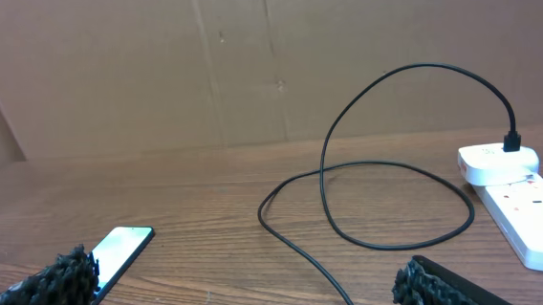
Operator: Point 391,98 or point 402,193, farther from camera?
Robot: My answer is point 391,98.
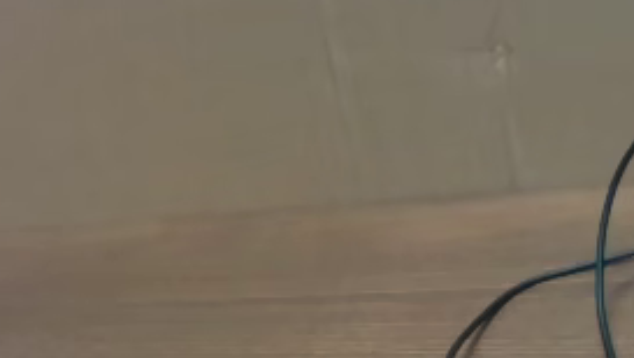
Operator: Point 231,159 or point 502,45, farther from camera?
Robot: My answer is point 231,159.
